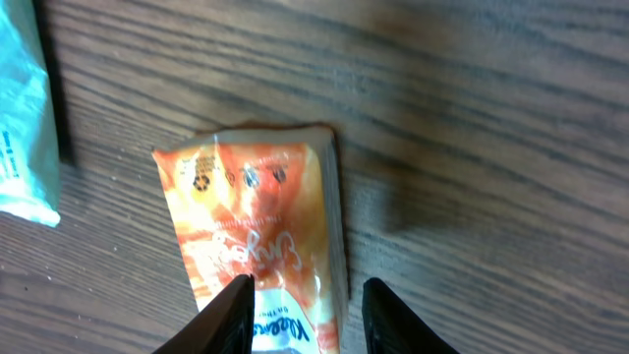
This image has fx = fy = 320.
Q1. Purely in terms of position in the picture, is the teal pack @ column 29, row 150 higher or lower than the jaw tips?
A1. Higher

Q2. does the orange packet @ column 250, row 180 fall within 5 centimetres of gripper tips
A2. Yes

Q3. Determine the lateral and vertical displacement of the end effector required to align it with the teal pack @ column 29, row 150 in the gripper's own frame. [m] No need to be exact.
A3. Left 0.10 metres, then up 0.03 metres

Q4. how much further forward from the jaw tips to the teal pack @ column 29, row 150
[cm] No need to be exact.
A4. 4 centimetres

